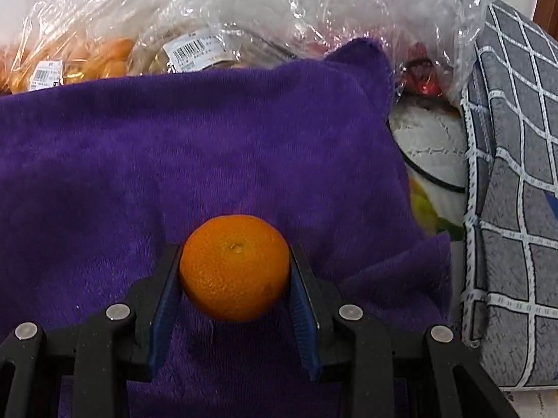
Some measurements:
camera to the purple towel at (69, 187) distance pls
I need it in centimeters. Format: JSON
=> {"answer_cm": 19}
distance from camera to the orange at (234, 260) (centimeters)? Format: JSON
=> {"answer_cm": 10}
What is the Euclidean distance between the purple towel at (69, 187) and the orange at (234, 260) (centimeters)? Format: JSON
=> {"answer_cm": 14}
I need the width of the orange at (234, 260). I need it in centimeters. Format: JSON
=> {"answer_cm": 4}
